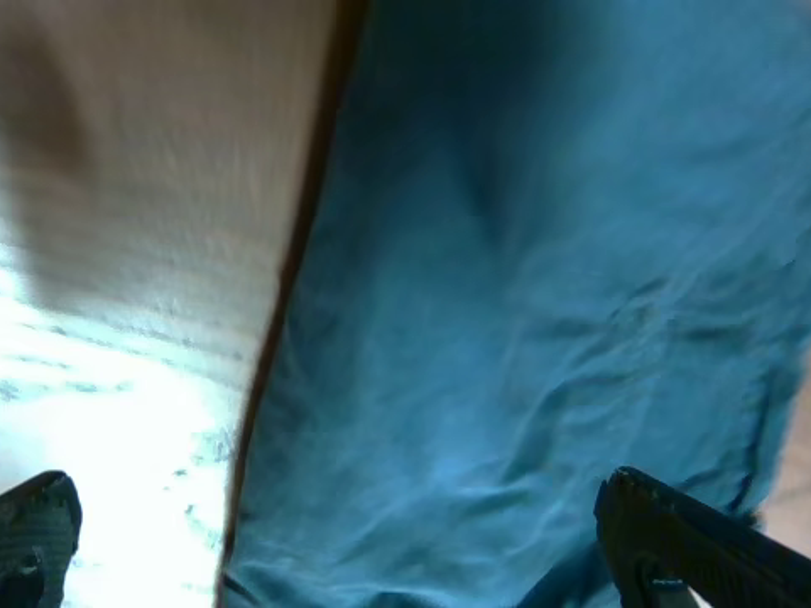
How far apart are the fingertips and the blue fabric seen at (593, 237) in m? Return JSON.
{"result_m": 0.155}

